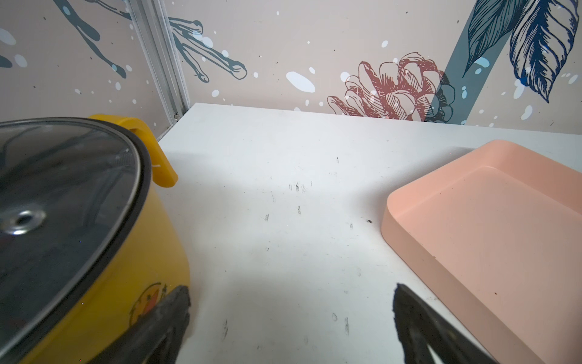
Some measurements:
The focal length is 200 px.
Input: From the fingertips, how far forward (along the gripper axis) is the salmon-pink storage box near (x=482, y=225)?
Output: 13.0 centimeters.
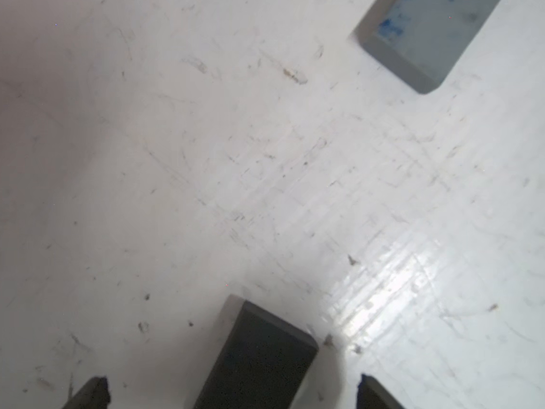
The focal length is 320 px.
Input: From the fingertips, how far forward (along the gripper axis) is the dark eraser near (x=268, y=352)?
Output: 0.6 centimeters.
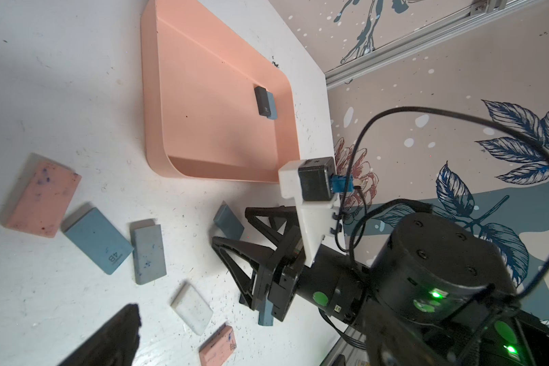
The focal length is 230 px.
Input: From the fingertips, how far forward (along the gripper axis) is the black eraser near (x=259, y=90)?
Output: 35.0 centimeters.
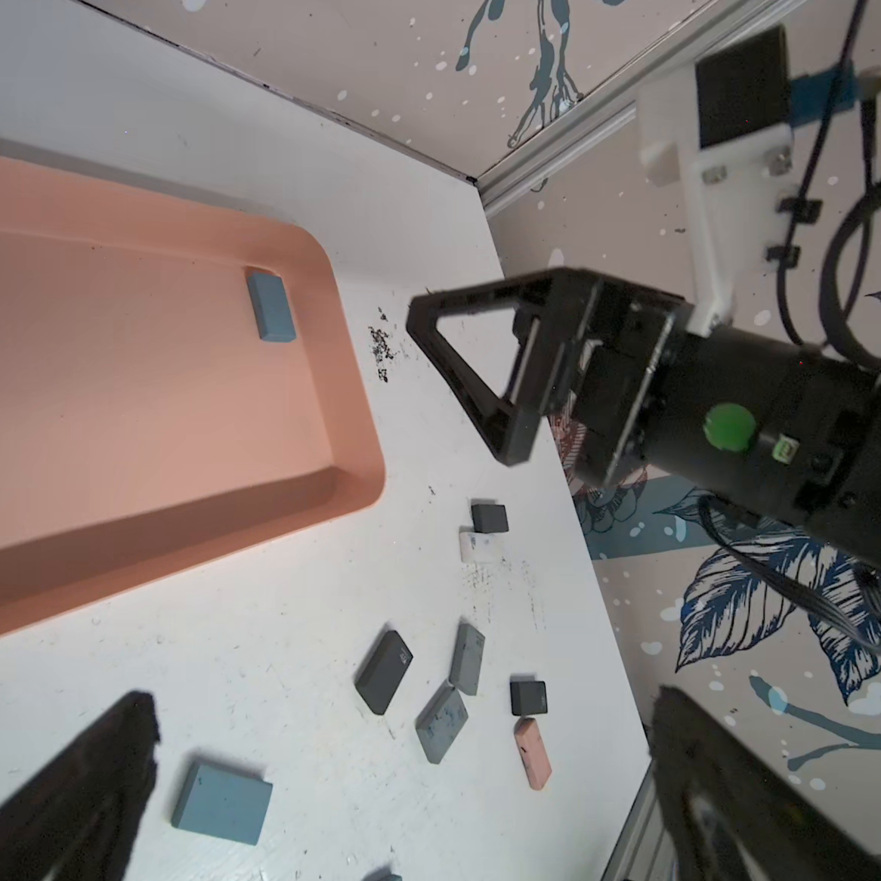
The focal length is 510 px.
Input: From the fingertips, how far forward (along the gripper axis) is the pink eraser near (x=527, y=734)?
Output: 21.4 centimeters.
